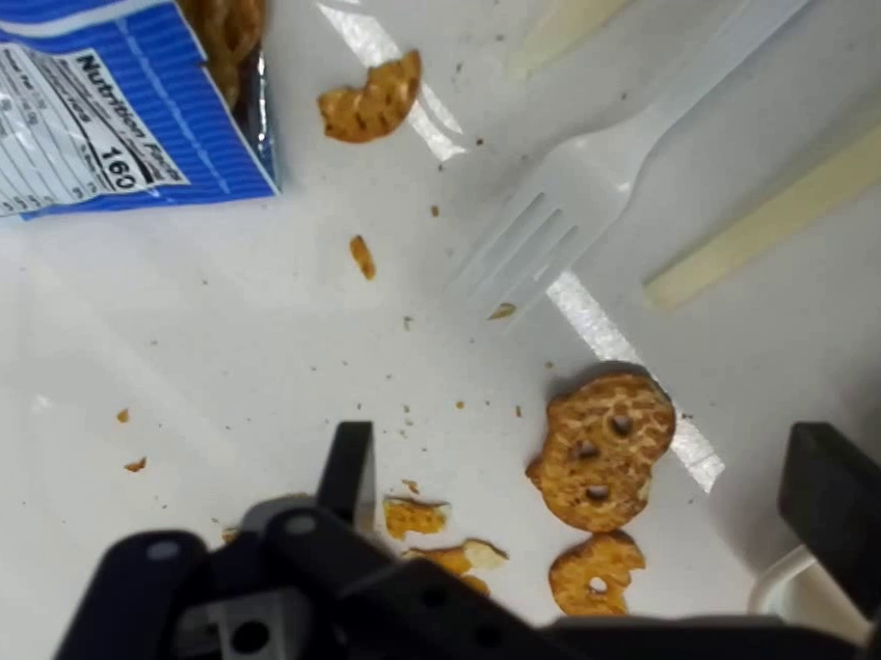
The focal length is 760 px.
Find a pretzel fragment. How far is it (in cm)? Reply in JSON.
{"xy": [373, 102], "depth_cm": 21.0}
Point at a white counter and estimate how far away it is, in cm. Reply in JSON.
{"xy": [21, 354], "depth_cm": 26.3}
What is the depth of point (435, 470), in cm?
26.1
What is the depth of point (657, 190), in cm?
21.4
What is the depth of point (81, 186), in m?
0.21
